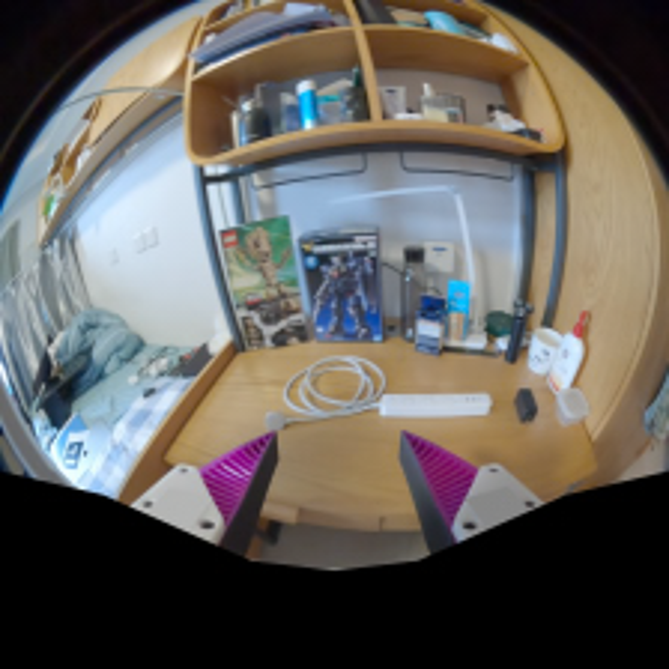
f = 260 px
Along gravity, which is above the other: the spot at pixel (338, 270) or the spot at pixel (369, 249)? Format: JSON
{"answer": "spot at pixel (369, 249)"}
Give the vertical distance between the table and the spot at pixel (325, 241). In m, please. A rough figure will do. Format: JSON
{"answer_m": 0.29}
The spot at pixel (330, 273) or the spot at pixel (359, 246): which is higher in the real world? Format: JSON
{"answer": "spot at pixel (359, 246)"}
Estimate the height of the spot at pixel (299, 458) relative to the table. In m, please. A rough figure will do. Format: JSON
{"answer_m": 0.00}
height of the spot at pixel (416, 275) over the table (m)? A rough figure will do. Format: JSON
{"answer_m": 0.19}
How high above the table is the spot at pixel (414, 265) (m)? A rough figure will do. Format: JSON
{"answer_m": 0.21}
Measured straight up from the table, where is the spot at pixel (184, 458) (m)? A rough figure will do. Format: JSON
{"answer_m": 0.00}
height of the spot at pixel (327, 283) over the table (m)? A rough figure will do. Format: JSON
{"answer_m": 0.18}
